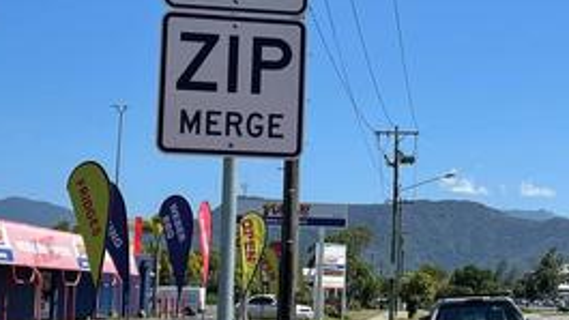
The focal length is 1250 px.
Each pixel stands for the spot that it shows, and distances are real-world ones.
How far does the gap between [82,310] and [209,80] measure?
55.4 metres

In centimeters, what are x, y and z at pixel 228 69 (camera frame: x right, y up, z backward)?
(-20, 33, -456)

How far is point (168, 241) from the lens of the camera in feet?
76.6

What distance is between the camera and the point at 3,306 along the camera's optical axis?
47.3 m

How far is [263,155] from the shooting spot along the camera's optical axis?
4.49 meters

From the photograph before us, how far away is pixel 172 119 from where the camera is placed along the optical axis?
15.0ft

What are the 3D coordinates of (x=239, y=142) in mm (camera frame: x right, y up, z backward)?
(-160, 63, -4562)

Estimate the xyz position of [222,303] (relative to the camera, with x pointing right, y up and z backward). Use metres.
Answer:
(-0.22, -0.51, -4.60)

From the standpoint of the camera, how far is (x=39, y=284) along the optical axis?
5006 centimetres

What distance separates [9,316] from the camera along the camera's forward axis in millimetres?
48647

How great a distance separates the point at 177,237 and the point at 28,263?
25711 millimetres

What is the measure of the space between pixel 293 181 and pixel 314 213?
4827cm

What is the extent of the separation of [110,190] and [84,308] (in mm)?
41980

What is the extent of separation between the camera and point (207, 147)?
180 inches

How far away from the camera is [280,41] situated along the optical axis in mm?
4592

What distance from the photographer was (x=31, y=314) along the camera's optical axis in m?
50.9

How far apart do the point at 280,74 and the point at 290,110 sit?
14cm
